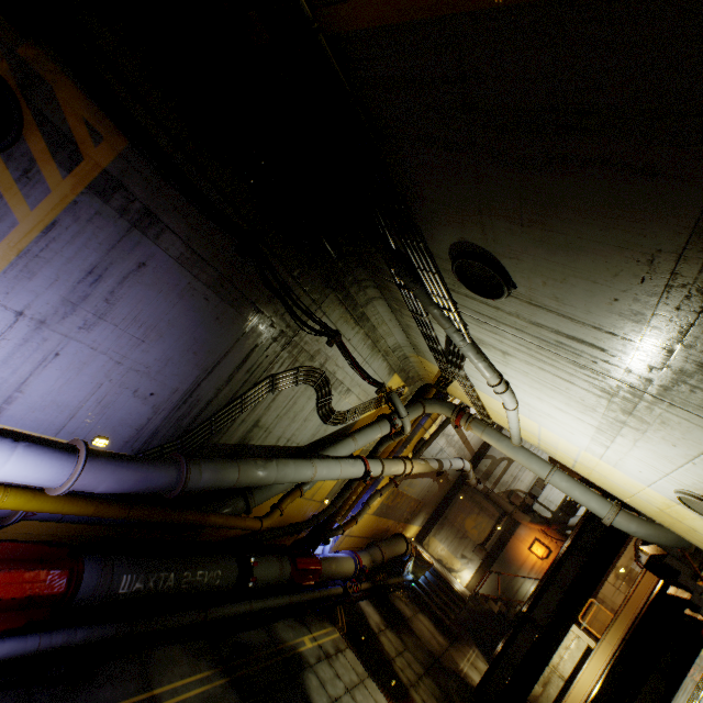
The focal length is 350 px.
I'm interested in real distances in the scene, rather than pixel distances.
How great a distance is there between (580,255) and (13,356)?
620 centimetres

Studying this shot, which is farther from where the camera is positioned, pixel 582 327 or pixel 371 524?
pixel 371 524

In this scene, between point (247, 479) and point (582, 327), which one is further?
point (247, 479)

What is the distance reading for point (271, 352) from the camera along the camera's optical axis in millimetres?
6844

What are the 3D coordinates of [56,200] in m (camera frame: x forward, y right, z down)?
(3.81, -3.20, -1.64)

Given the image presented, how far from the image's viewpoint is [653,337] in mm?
3371

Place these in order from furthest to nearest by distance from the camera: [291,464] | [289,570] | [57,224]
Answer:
[289,570], [291,464], [57,224]

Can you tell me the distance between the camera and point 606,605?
16188mm

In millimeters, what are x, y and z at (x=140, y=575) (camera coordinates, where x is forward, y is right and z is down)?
(5559, -3344, 3535)

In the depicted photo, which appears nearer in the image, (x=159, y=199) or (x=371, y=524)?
(x=159, y=199)

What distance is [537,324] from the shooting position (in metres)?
4.53

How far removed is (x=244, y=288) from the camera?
229 inches

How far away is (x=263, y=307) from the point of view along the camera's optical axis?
624 centimetres

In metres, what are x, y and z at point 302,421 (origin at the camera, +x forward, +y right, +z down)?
(8.48, -1.18, 1.68)

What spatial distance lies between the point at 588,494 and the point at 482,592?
42.5 feet

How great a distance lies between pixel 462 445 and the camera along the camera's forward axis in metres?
18.8

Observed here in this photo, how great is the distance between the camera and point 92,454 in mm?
4285

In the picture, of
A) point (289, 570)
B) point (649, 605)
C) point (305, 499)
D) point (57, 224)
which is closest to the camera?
point (57, 224)

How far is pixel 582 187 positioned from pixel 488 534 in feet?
68.6

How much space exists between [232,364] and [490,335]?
14.7ft

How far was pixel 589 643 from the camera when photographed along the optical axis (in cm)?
1451

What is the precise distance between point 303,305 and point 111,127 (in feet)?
12.5

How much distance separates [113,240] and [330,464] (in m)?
5.99
